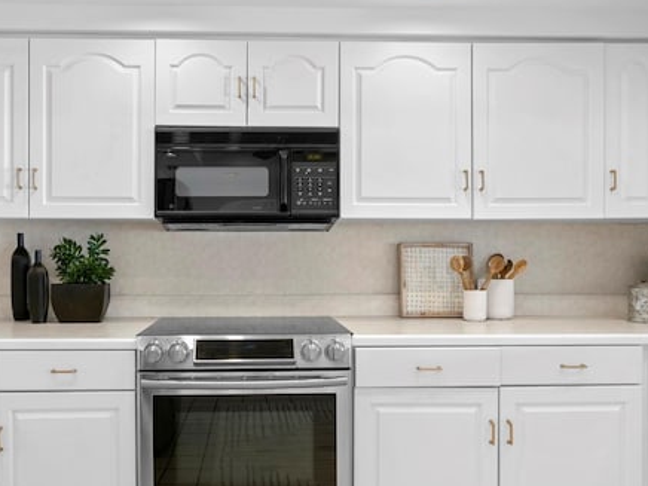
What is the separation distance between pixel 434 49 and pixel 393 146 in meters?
0.43

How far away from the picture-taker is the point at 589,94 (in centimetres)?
252

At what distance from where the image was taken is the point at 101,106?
90.3 inches

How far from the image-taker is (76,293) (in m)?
2.40

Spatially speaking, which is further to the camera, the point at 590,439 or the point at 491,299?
the point at 491,299

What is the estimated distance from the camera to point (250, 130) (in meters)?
2.35

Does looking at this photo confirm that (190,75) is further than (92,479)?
Yes

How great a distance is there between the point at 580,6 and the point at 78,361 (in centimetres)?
234

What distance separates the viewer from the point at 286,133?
2363 millimetres

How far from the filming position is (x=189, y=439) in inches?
79.6

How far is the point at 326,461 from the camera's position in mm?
2087

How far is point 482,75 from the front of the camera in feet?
8.12

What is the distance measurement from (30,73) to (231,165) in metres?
0.88

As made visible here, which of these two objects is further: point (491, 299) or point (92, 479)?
point (491, 299)

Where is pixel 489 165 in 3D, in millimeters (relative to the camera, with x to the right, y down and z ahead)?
(672, -315, 2474)

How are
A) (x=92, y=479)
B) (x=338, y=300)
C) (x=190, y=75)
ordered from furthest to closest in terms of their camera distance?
(x=338, y=300) → (x=190, y=75) → (x=92, y=479)

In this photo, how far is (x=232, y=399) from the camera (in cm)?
203

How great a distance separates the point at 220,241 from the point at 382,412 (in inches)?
43.3

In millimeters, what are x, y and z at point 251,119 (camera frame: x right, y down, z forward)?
(-293, -497, 2364)

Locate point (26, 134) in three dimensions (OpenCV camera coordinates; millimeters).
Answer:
(-1190, -434, 2268)

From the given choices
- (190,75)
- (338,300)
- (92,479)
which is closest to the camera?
(92,479)

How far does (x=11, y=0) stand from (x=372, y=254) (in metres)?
1.85

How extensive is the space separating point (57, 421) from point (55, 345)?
0.26 metres
